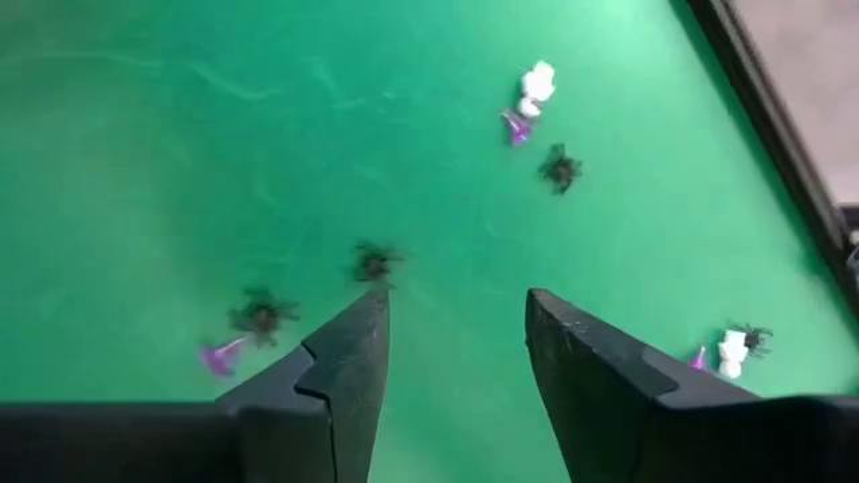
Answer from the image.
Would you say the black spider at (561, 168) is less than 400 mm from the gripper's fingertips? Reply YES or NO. YES.
